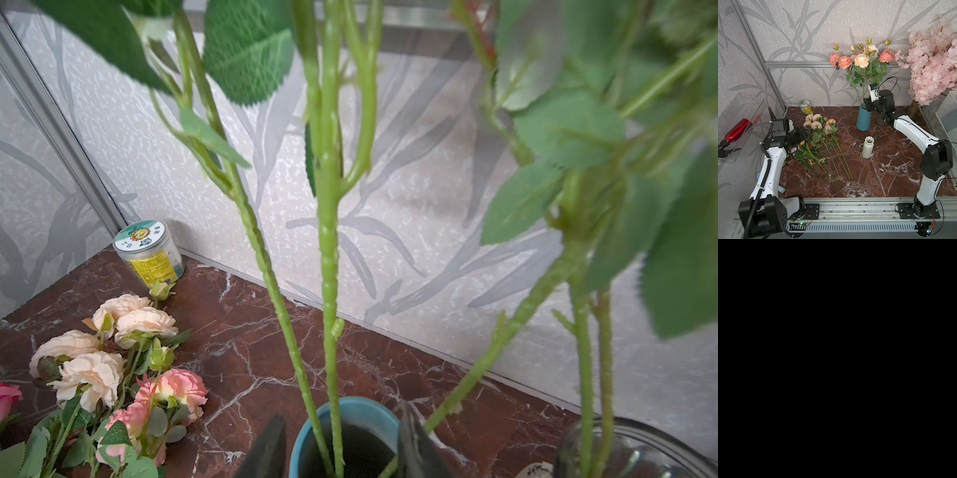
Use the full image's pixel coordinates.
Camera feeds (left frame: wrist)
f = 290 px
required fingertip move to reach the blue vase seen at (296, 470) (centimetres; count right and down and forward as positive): -2.4, 7.4, 2.9
